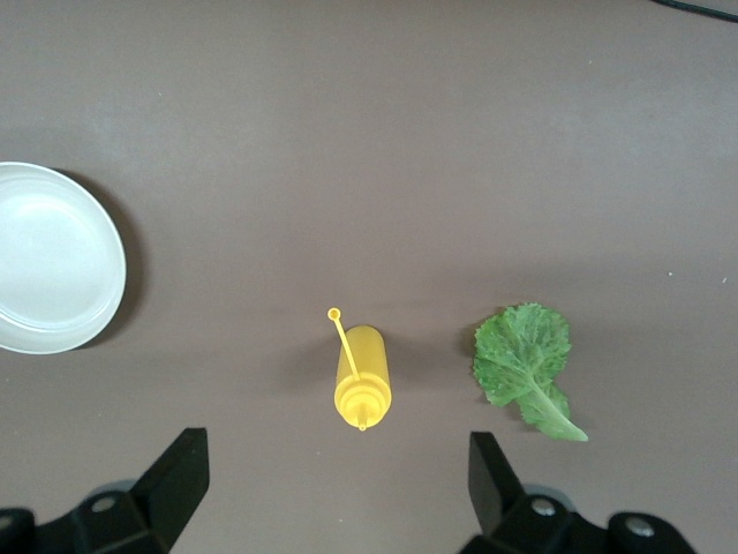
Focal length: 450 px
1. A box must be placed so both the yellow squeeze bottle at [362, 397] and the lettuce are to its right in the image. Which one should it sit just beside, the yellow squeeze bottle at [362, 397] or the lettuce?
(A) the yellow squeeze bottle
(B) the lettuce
A
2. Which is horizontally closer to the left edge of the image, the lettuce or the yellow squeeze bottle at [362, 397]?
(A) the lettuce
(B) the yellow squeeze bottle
B
